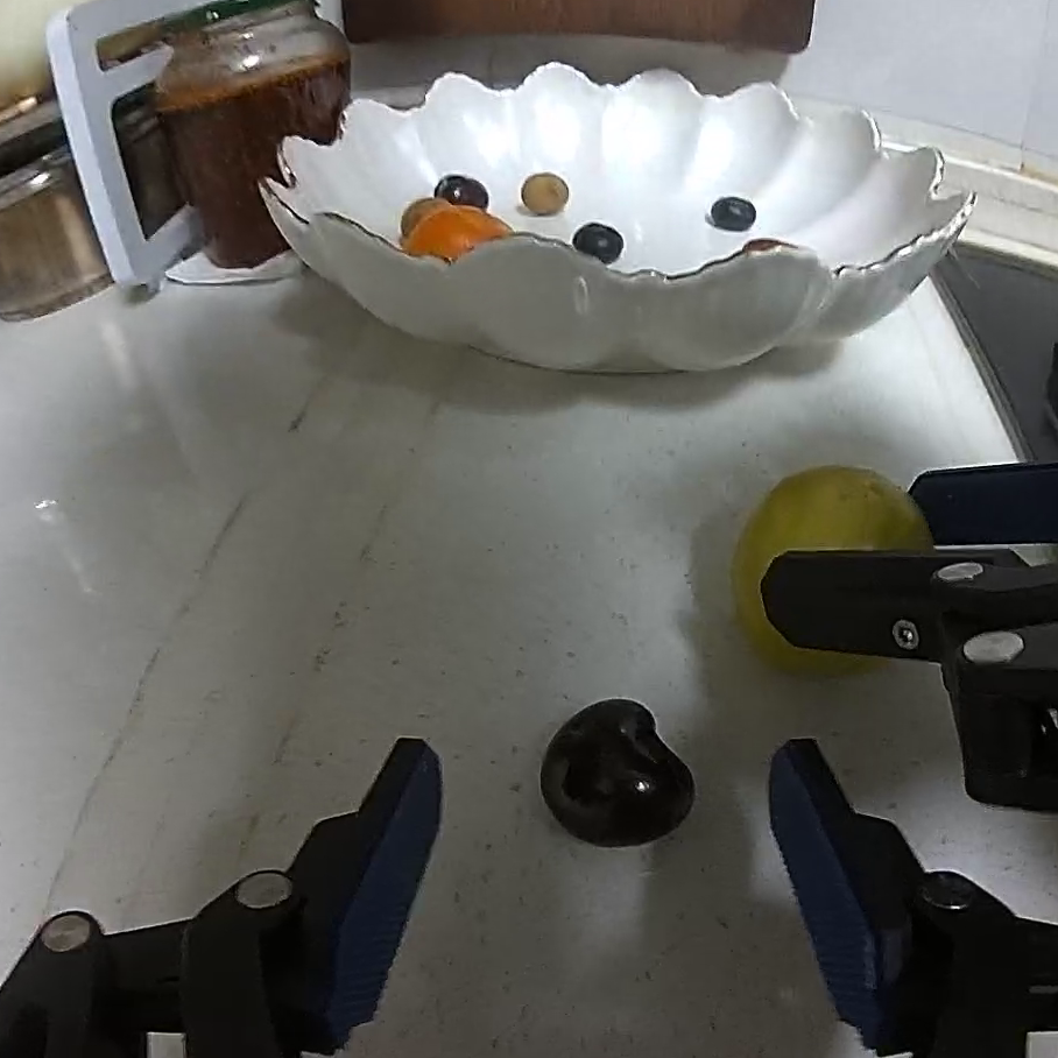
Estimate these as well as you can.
Does a 4 cm opening suffice to grasp the dark fruit at <614, 784> across its width?
Yes

Which of these is closer to the viewer: the white scalloped bowl or the dark fruit at <614, 784>?
The dark fruit

